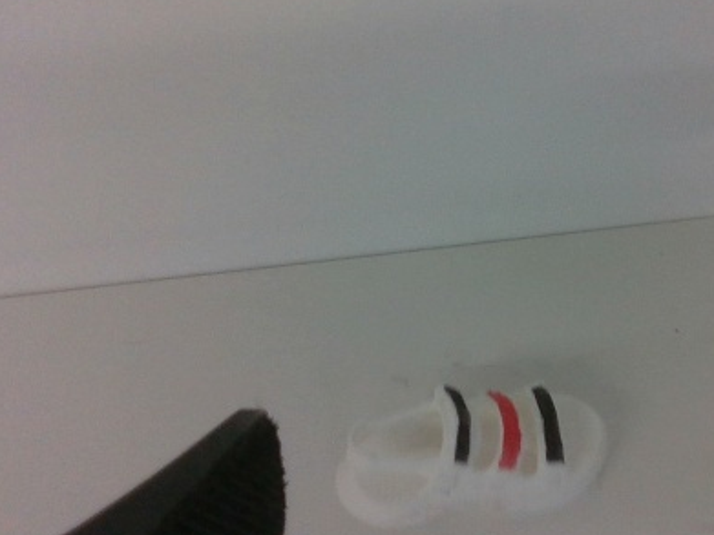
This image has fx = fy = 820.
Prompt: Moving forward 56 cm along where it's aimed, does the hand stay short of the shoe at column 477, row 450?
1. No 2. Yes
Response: 1

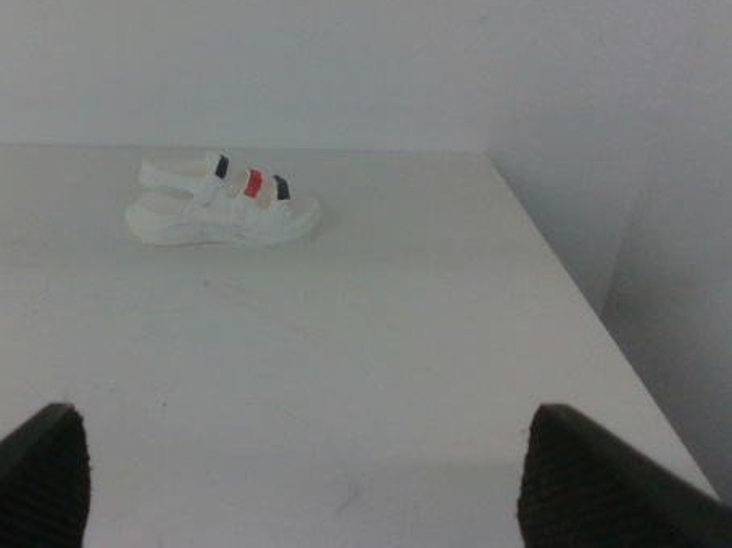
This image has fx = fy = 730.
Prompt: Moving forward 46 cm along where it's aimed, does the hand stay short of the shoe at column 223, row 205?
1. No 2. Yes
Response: 1

